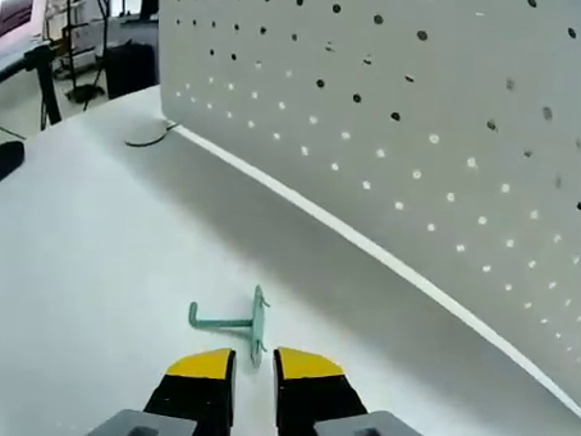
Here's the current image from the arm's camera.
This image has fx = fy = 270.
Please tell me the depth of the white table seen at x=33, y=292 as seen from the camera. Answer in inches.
4.5 in
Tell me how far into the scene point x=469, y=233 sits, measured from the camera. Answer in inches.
5.7 in
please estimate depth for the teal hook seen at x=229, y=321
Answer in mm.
138 mm
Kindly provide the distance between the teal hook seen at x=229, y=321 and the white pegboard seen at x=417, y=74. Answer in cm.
16.9 cm
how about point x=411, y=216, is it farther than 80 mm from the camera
Yes
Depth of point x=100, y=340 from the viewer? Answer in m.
0.112 m
